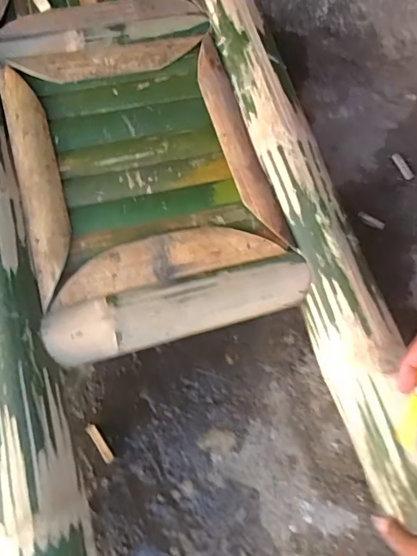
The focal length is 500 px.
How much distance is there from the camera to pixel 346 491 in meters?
0.681

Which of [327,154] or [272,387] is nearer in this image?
[272,387]

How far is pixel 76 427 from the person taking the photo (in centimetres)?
67.4

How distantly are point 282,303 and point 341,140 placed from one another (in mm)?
341

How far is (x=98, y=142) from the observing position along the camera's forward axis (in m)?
0.657

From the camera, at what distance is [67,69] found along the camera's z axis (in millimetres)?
663

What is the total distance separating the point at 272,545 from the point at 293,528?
0.033 m

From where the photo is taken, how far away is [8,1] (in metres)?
0.690

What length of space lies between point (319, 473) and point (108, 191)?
45.2 cm

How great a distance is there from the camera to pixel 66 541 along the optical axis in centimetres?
51.4

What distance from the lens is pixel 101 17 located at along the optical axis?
70.5 cm

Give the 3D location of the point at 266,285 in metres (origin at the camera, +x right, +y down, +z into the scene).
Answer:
(0.070, 0.007, 0.633)

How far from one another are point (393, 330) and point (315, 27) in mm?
563

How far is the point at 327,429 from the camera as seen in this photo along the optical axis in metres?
0.702

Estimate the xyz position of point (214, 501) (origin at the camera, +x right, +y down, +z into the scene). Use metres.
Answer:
(0.005, 0.280, 0.678)

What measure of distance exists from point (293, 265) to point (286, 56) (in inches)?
16.70

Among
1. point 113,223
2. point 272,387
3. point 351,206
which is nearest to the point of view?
point 113,223

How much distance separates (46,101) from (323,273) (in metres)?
0.434

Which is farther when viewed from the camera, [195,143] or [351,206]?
[351,206]

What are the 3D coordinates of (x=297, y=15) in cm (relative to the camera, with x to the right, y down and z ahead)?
(15.9, -47.5, 87.3)

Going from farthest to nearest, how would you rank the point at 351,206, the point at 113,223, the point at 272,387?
1. the point at 351,206
2. the point at 272,387
3. the point at 113,223

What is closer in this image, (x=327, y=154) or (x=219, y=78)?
(x=219, y=78)

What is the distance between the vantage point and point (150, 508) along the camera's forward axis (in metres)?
0.666
